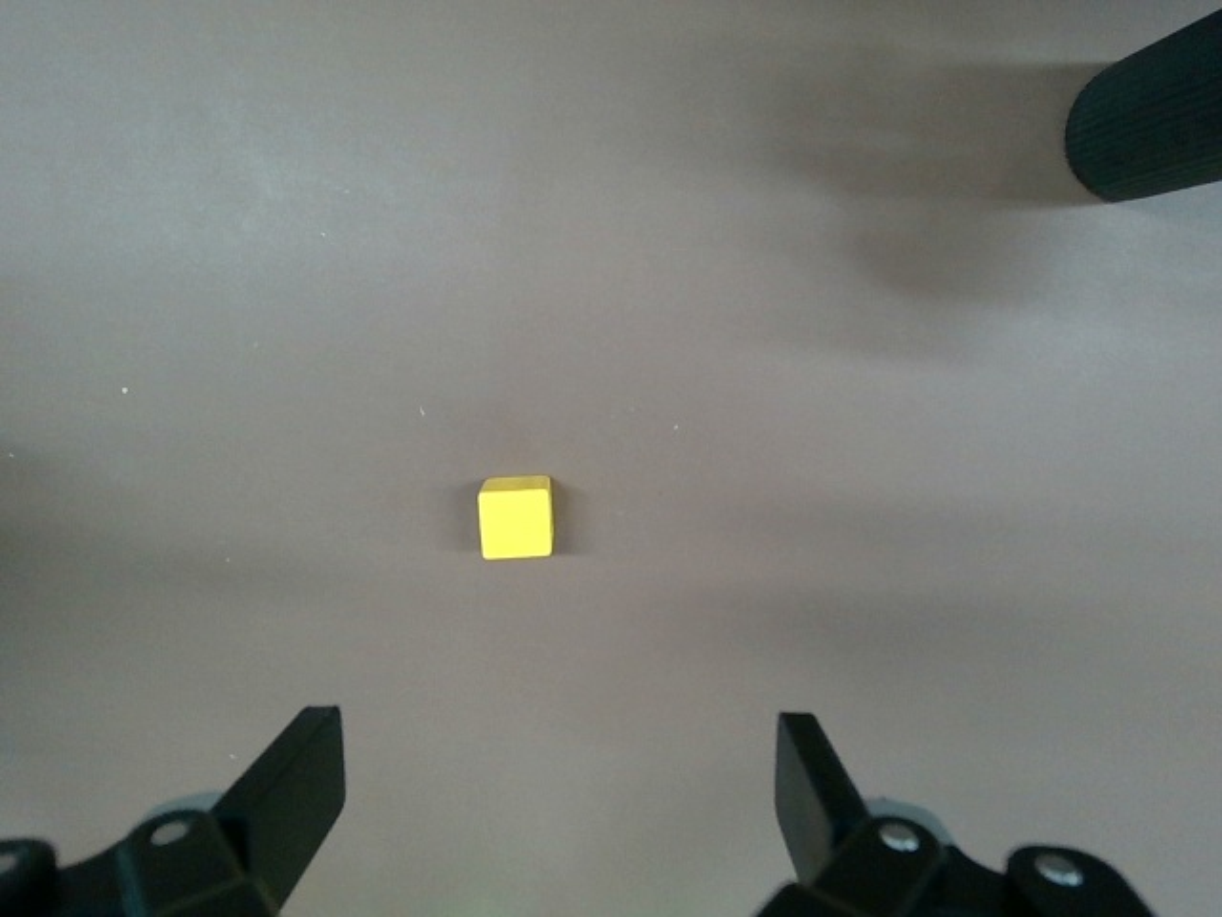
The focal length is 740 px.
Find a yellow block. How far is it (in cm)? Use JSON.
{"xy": [516, 505], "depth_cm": 51.9}
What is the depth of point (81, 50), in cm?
50.2
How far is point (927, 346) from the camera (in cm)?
55.5
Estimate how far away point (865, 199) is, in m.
0.533
